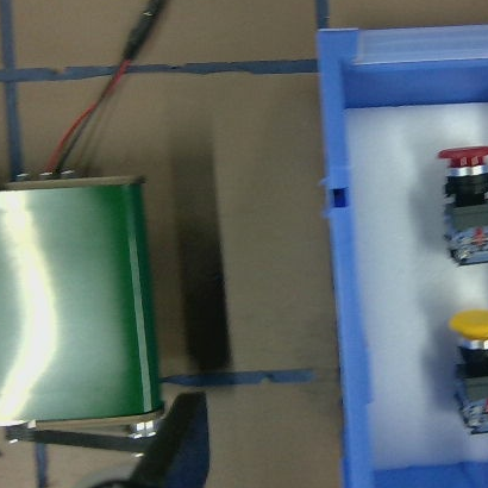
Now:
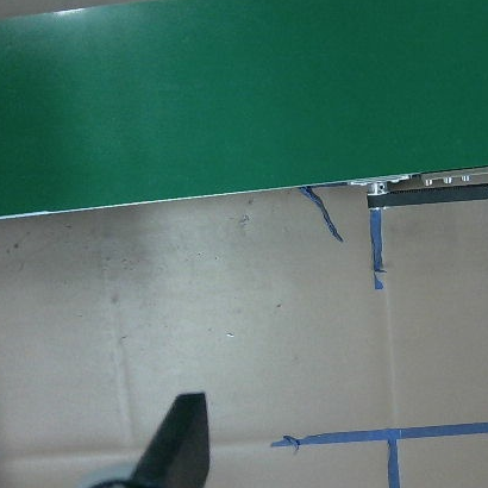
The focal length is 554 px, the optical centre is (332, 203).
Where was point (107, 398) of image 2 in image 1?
out of view
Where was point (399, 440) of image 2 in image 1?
out of view
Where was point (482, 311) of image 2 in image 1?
out of view
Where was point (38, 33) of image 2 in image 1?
out of view
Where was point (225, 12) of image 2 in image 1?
out of view
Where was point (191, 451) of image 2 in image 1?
on the gripper
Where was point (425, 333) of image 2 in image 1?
out of view
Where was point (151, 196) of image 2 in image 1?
out of view
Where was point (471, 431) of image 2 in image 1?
out of view
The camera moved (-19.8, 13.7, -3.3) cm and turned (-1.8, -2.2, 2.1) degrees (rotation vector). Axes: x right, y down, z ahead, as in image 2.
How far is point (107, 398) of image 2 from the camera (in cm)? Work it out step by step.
Match in image 1: out of view, so can't triangulate
Depth ≈ 51.9 cm
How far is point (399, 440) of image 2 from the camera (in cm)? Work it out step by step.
Match in image 1: out of view, so can't triangulate
Depth ≈ 51.5 cm
